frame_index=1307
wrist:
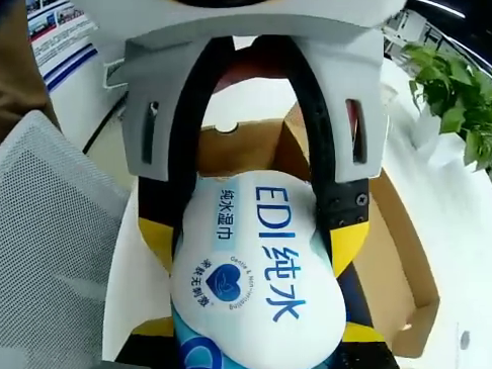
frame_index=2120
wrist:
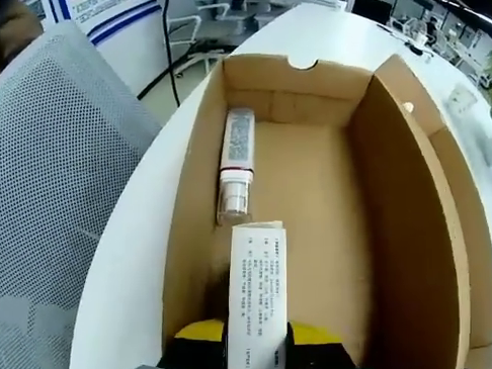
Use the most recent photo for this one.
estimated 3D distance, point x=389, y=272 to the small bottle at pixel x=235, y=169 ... 0.156 m
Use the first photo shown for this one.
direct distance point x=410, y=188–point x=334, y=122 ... 0.412 m
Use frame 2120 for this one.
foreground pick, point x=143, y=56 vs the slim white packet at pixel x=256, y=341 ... the slim white packet at pixel x=256, y=341
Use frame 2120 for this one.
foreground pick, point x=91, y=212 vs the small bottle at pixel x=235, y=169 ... the small bottle at pixel x=235, y=169
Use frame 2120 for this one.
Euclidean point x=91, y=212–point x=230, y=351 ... 0.231 m
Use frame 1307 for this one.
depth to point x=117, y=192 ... 0.291 m
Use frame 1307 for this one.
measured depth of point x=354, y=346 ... 0.059 m
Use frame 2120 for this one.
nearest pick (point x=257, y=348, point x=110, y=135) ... point x=257, y=348
